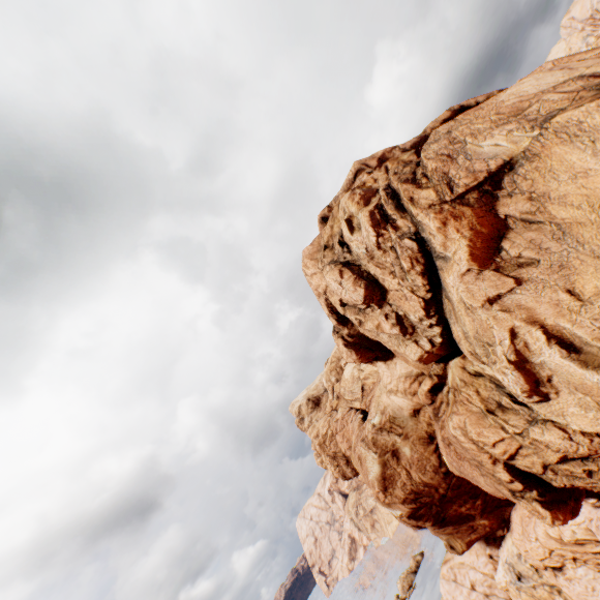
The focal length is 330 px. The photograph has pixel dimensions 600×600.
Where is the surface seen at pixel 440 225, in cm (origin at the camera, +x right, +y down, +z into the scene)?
(737, -383, 1677)

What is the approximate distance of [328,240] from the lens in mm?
25156

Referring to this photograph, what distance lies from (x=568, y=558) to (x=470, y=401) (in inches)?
630

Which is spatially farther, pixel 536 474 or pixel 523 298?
pixel 536 474

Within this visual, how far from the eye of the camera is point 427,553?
234 feet

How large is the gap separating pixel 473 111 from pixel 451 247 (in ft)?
36.9

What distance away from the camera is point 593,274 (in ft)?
42.7

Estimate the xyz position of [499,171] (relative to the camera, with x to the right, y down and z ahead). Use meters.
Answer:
(10.69, -6.78, 17.24)

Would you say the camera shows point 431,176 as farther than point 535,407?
Yes

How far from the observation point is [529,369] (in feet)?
44.5

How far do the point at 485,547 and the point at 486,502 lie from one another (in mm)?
9989

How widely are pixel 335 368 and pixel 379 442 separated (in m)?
50.1

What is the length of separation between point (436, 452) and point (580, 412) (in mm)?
14818

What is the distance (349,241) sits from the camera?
20.7m

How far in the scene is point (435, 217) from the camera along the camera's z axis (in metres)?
16.9

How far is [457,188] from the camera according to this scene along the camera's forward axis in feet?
57.4

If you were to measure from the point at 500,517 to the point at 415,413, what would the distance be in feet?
44.1

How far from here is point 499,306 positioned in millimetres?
14654

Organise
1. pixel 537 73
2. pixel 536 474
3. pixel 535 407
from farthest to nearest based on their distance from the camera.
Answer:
pixel 537 73
pixel 536 474
pixel 535 407

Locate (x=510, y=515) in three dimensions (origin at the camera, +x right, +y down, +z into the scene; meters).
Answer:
(18.89, 18.99, 28.34)

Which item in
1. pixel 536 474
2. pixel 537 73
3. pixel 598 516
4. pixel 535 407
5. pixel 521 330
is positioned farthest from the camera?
pixel 537 73

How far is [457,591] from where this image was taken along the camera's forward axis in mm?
34724

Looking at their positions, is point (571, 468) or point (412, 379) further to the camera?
point (412, 379)
